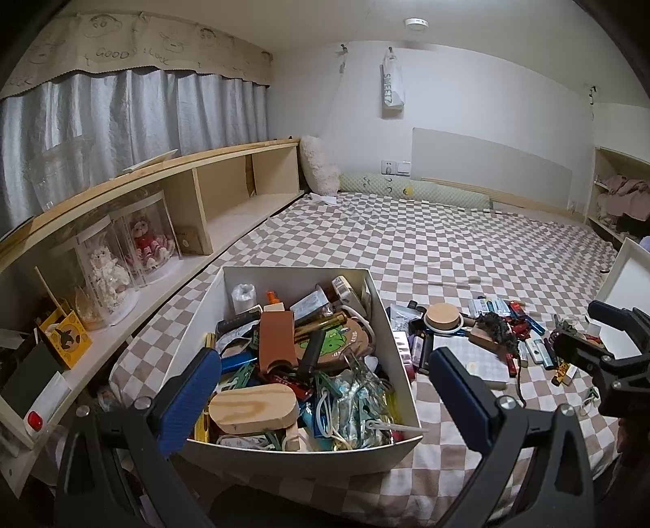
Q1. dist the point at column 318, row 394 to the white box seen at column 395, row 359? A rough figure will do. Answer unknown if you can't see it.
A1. 98 mm.

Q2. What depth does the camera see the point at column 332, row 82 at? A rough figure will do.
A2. 1129 mm.

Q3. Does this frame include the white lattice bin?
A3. No.

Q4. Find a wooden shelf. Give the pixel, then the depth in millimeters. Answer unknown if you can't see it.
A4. column 226, row 191, 1040 mm

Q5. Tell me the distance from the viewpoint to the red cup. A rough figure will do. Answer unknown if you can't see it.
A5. unknown

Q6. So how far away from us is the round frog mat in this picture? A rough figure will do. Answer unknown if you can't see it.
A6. unknown

